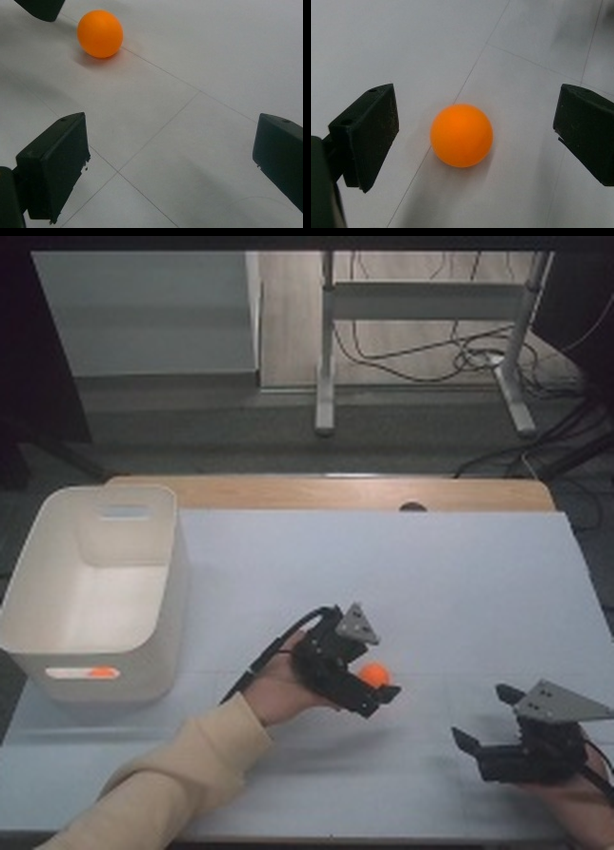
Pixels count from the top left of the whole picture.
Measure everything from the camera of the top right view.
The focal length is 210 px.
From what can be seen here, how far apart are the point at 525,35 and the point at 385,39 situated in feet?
0.436

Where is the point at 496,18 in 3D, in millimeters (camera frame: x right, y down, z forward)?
(35, -96, 207)

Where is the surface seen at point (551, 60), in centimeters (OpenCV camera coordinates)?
(8.2, -5.0, 19.0)

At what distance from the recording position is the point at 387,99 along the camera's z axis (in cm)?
9.3

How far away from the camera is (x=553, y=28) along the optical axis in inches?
8.18

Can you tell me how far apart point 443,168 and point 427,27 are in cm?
13.3

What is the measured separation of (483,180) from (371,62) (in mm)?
132

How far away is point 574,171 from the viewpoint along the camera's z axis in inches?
5.86

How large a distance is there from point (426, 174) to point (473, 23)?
149mm

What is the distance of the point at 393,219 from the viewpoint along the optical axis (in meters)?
0.128

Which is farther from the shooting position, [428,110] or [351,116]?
[428,110]

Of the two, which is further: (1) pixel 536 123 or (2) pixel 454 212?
(1) pixel 536 123

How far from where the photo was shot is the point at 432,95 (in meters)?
0.166

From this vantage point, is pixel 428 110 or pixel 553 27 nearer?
pixel 428 110

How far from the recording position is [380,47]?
182 mm

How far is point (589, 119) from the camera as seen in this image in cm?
8.2

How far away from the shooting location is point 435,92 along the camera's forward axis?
16.7cm
